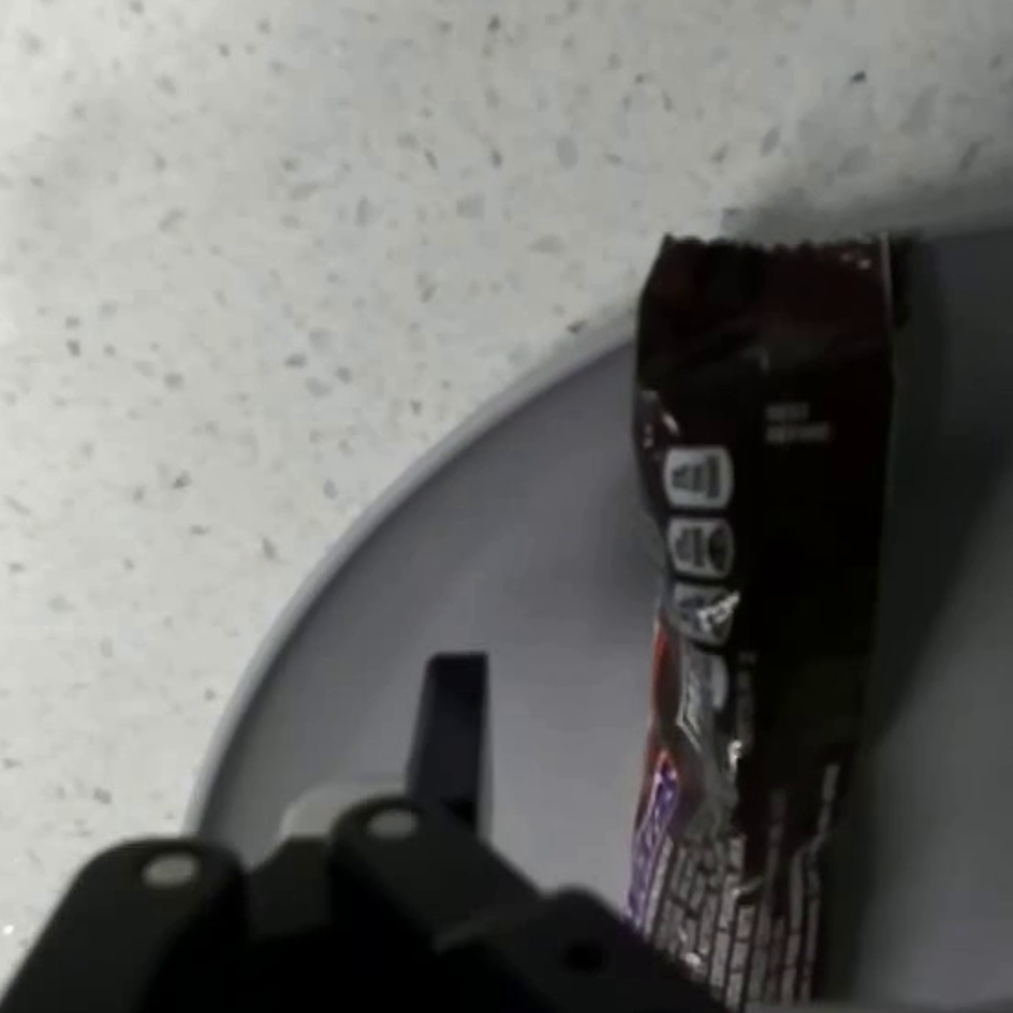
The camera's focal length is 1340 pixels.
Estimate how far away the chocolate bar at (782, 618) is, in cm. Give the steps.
True size ≈ 2.6 cm
Edges: (660, 607), (875, 627)
Size in pixels = √((875 - 660)² + (627 - 607)²) = 216 px
Distance = focal length × true size / size in pixels = 1340 × 2.6 / 216 = 16.1 cm
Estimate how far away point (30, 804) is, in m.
0.22
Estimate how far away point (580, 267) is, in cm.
18.0
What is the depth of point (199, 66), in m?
0.17
